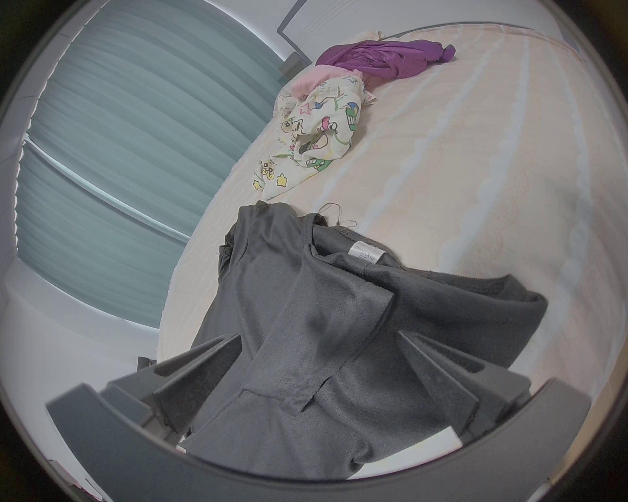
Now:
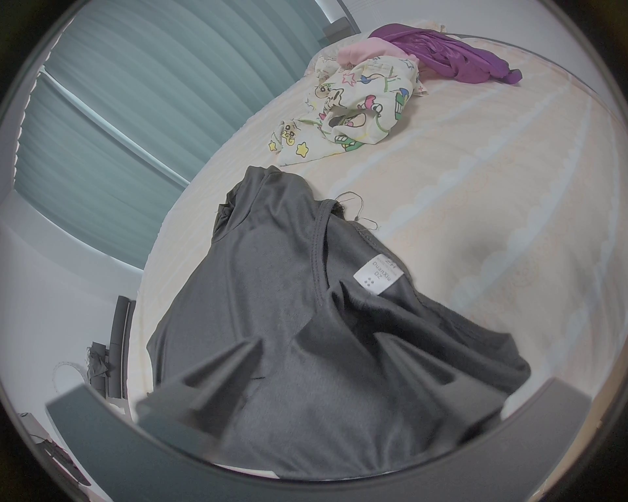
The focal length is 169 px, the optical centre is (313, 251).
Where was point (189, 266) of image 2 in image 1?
[202, 310]
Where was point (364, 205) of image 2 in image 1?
[342, 210]
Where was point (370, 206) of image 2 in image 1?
[347, 209]
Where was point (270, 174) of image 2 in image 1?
[258, 208]
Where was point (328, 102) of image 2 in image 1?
[293, 133]
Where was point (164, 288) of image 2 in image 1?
[181, 338]
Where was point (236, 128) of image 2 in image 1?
[224, 178]
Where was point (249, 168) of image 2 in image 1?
[240, 208]
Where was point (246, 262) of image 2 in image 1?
[251, 290]
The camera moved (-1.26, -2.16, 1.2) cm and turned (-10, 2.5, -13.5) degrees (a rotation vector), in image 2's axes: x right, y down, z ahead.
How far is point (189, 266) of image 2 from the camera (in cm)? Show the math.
In image 1: (202, 310)
Lens distortion: too large to triangulate
Estimated depth ≈ 33.1 cm
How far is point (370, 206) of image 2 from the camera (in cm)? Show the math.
In image 1: (347, 209)
Lens distortion: small
With the camera's turn undone = (347, 209) rotated by (10, -2.5, 13.5) degrees = (354, 186)
Shift in y = 186 - 206 = -20 px
Pixels from centre = 186 - 251 = -65 px
Depth = (focal length · move down - pixels from centre · move ahead) / shift = (169 · (-2.16) - (-65) · 1.2) / (-20) = (-365.04 - (-78)) / (-20) = -287.04 / (-20) = 14.4 cm
